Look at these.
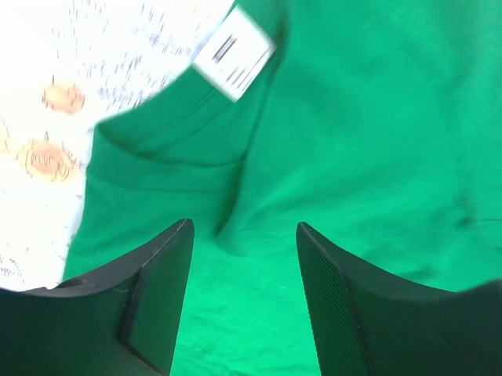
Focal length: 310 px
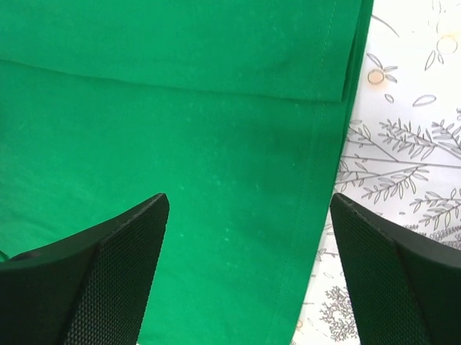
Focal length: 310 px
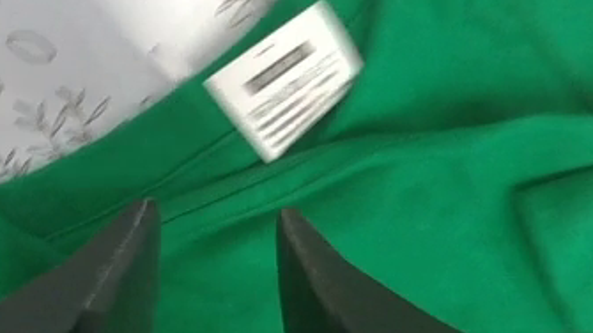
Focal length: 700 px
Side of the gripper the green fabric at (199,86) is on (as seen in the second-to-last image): left
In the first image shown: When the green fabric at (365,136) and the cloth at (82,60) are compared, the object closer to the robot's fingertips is the green fabric.
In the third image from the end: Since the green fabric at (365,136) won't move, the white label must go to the right in the image to meet it.
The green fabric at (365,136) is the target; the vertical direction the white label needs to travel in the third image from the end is down.
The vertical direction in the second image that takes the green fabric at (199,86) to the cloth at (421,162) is down.
